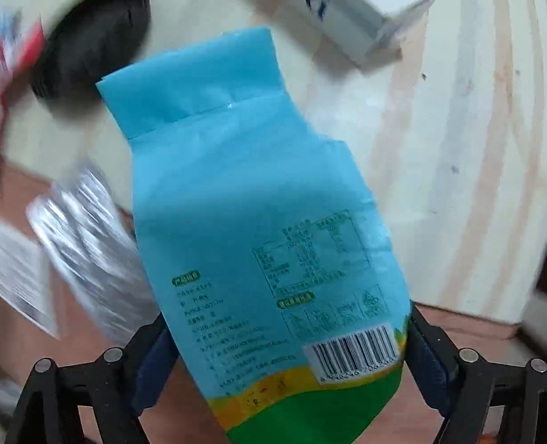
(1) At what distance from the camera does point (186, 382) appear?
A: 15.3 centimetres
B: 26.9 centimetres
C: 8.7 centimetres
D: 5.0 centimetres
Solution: A
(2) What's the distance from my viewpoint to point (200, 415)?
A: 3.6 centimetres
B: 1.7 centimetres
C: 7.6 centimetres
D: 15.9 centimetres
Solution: D
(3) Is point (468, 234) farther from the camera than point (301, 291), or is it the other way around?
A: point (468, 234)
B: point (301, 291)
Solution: A
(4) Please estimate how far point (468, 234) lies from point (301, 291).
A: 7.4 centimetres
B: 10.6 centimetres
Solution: B
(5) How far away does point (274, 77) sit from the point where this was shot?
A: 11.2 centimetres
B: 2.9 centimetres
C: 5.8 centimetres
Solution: A
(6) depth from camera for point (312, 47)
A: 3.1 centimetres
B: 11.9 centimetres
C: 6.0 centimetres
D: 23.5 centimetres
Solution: B
